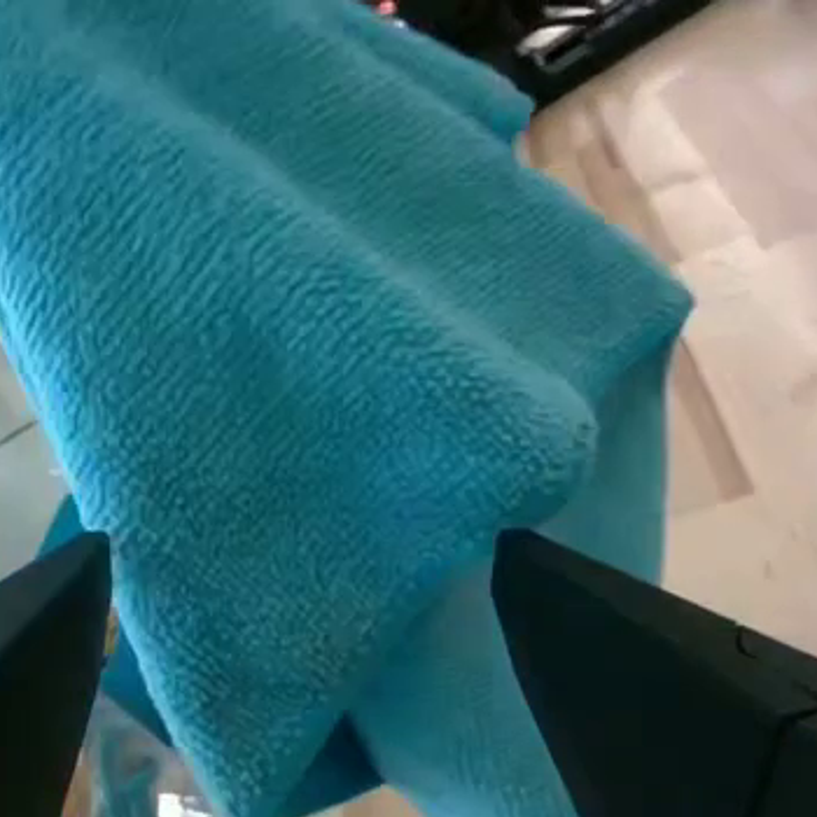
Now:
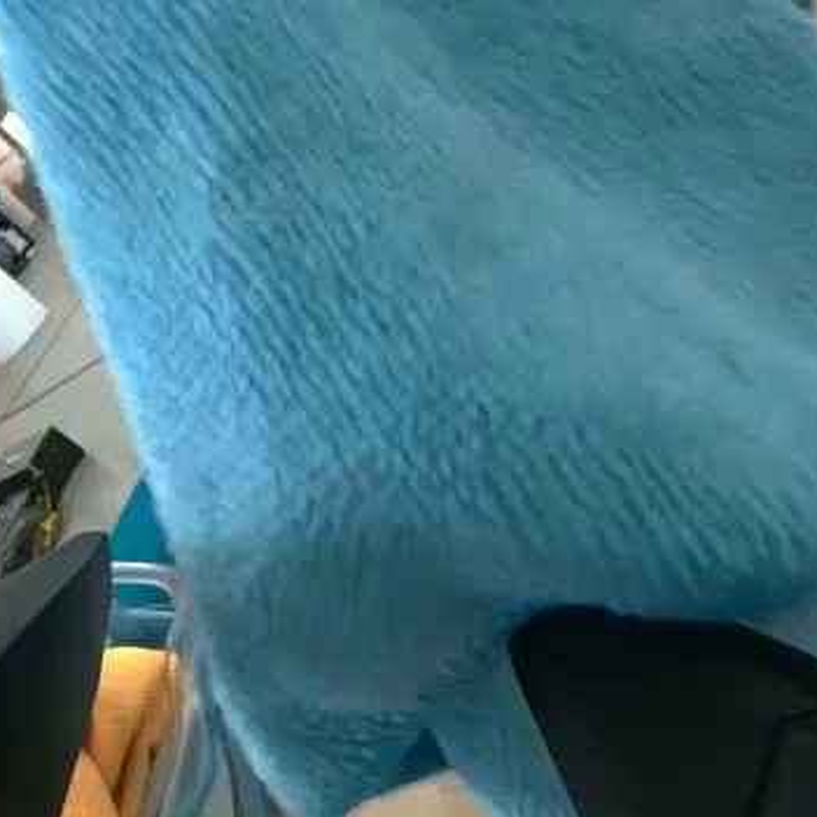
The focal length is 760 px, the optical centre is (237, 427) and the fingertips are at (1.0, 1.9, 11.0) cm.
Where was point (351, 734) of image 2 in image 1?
[286, 715]
